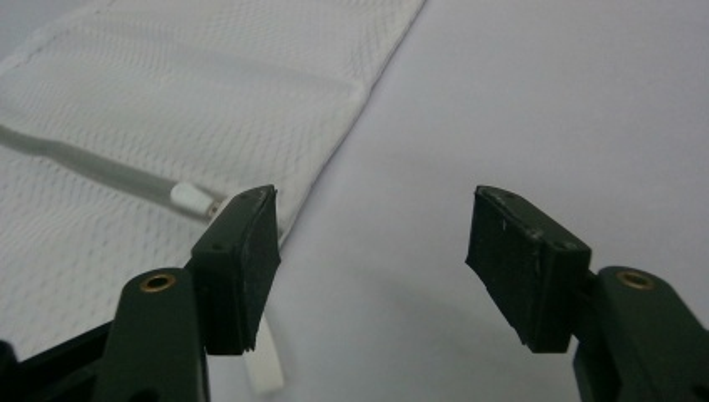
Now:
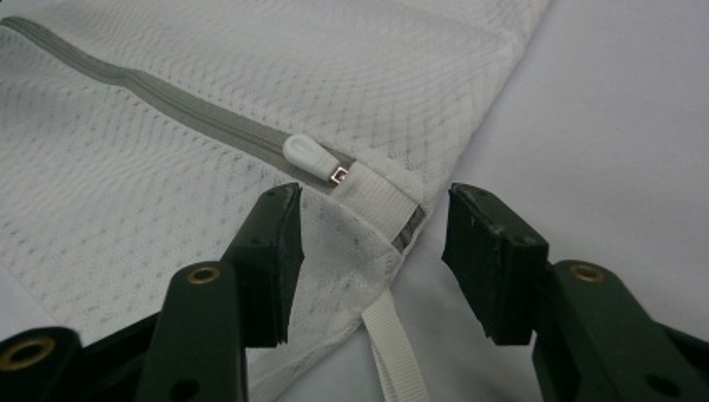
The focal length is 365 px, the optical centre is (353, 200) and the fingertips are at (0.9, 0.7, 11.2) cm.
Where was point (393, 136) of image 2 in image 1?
[258, 175]
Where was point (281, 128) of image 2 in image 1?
[173, 178]
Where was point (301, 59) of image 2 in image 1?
[197, 119]
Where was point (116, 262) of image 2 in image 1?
[45, 305]
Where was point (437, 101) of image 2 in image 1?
[296, 143]
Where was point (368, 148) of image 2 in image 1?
[237, 186]
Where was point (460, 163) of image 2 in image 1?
[312, 189]
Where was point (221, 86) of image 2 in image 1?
[129, 148]
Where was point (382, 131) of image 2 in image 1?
[249, 172]
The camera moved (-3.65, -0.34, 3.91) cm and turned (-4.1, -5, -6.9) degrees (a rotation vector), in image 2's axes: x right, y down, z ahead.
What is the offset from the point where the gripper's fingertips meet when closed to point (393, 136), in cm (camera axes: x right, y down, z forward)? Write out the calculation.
Same point in image 1: (258, 175)
Lens distortion: small
Without the rotation = (258, 175) rotated by (4.1, 5, 6.9) degrees = (296, 140)
Shift in x = 296 - 393 = -97 px
Pixels from centre = 296 - 353 = -57 px
Depth = (focal length * move right - pixels from centre * move ahead) / shift = (365 * (-3.65) - (-57) * 3.91) / (-97) = (-1332.25 - (-222.87)) / (-97) = -1109.38 / (-97) = 11.4 cm
Right of the camera = (x - centre x) * depth / focal length = (393 - 353) * 11.4 / 365 = 1.2 cm
Down from the camera = (y - centre y) * depth / focal length = (136 - 200) * 11.4 / 365 = -2.0 cm
Offset = (right, down, depth) - fingertips = (1.2, -2.0, 11.4) - (0.9, 0.7, 11.2) = (0.3, -2.7, 0.2) cm
Between the fingers? no
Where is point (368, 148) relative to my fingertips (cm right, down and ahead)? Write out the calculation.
Same point in image 1: (237, 186)
Lens distortion: small
Without the rotation = (237, 186) rotated by (4.1, 5, 6.9) degrees = (275, 149)
Shift in x = 275 - 368 = -93 px
Pixels from centre = 275 - 353 = -78 px
Depth = (focal length * move right - pixels from centre * move ahead) / shift = (365 * (-3.65) - (-78) * 3.91) / (-93) = (-1332.25 - (-304.98)) / (-93) = -1027.27 / (-93) = 11.0 cm
Right of the camera = (x - centre x) * depth / focal length = (368 - 353) * 11.0 / 365 = 0.5 cm
Down from the camera = (y - centre y) * depth / focal length = (148 - 200) * 11.0 / 365 = -1.6 cm
Offset = (right, down, depth) - fingertips = (0.5, -1.6, 11.0) - (0.9, 0.7, 11.2) = (-0.4, -2.3, -0.2) cm
Between the fingers? no
